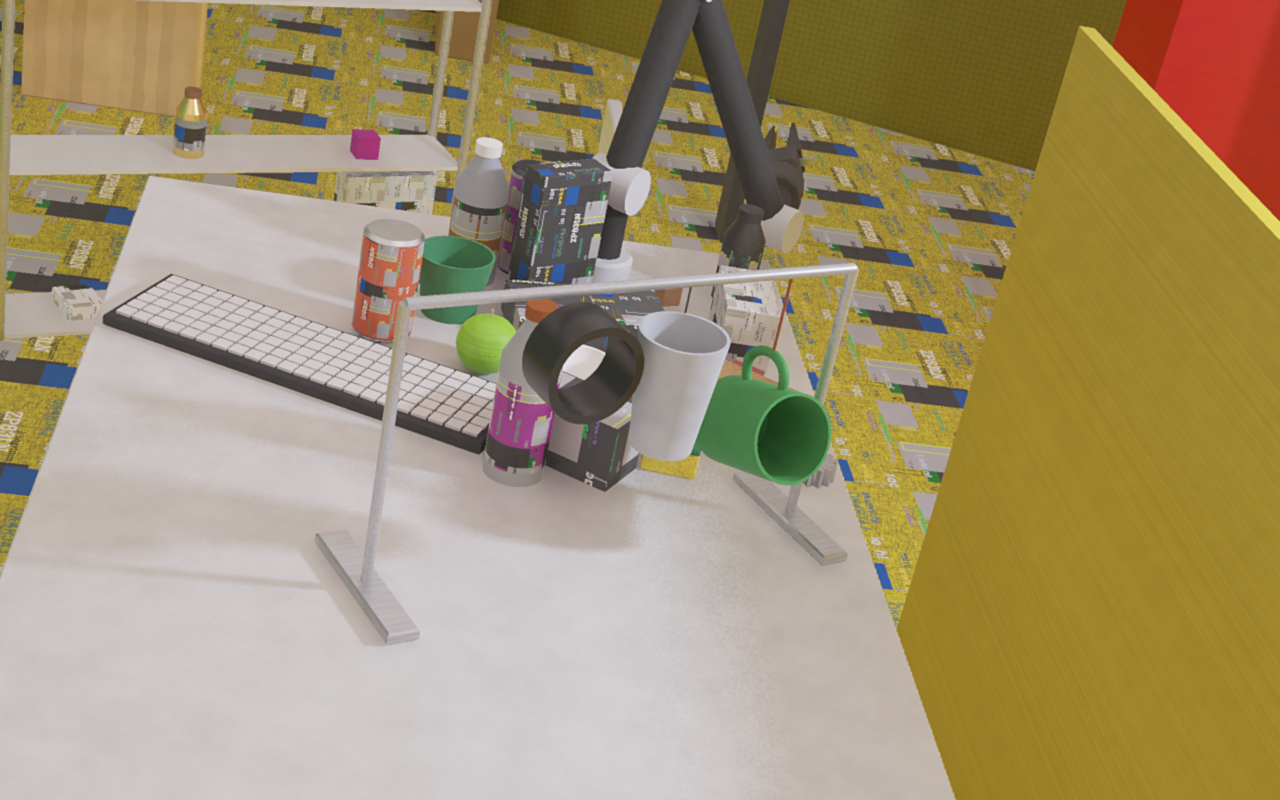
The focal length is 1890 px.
Prompt: how far the can at pixel (x=386, y=277) from the cup at pixel (x=675, y=382)
Answer in m. Reply in plain English.
Response: It comes to 0.51 m.

Prompt: The can at pixel (x=386, y=277): how much farther than the cup at pixel (x=675, y=382) (m)? Reply in plain English.
Response: 0.40 m, approximately.

Prompt: farther from camera: the bottle at pixel (x=519, y=413) or the spot at (x=1061, y=681)? Reply in plain English.
Response: The spot at (x=1061, y=681).

Prompt: Give the depth of the spot at (x=361, y=291) relative to the camera. Answer in m. Reply in plain English.
Response: About 2.04 m.

Prompt: I need to know which is nearer the camera, the keyboard at pixel (x=308, y=358) or the spot at (x=730, y=673). Reply in plain English.
Response: I'd say the spot at (x=730, y=673).

Prompt: Determine the distance from the keyboard at pixel (x=308, y=358) to the bottle at pixel (x=519, y=413). Answer in m. Reply in plain English.
Response: ~0.28 m

